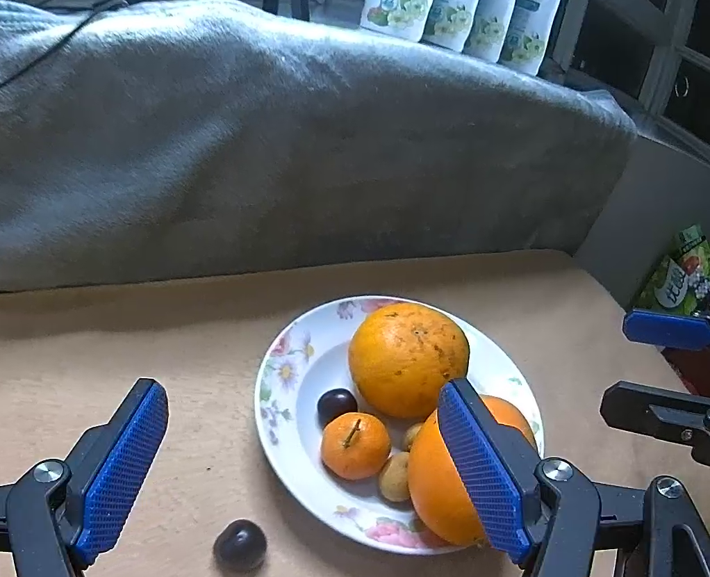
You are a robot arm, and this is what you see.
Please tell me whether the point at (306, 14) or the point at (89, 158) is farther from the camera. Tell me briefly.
The point at (306, 14), I'd say.
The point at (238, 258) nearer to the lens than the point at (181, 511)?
No
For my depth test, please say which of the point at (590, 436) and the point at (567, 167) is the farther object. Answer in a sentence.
The point at (567, 167) lies farther out.
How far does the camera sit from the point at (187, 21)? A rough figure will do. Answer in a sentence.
It's about 19cm away.
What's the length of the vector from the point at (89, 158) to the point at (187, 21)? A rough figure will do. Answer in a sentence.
It comes to 10cm.
